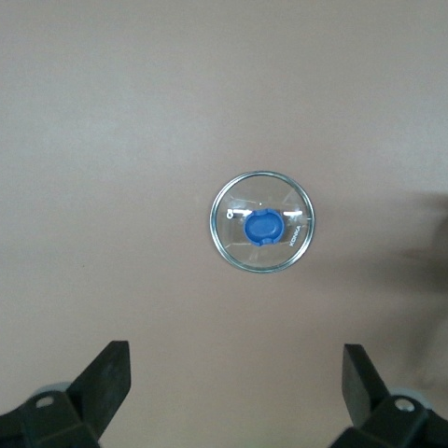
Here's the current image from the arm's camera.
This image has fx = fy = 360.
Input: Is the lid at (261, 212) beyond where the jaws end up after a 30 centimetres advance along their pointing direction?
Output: Yes.
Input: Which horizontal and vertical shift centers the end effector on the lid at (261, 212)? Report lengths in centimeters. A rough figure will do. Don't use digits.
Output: One centimetre right / five centimetres up.
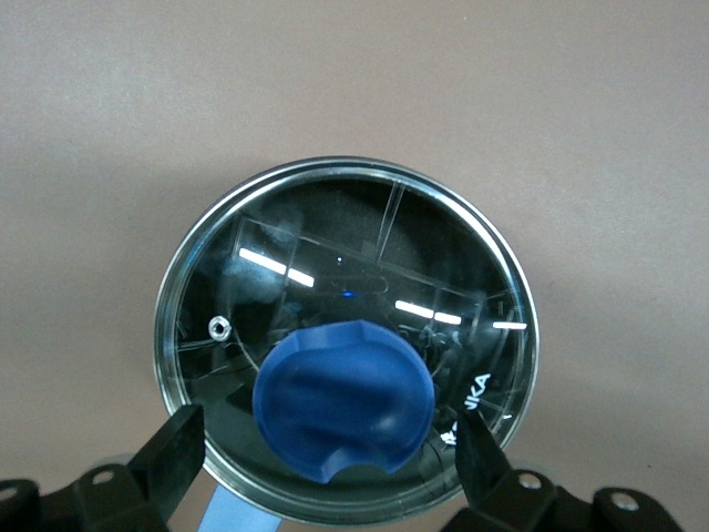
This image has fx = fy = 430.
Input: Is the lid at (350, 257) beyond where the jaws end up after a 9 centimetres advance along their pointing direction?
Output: No.
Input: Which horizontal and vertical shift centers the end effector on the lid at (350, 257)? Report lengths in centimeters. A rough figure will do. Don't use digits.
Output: One centimetre right / six centimetres up.
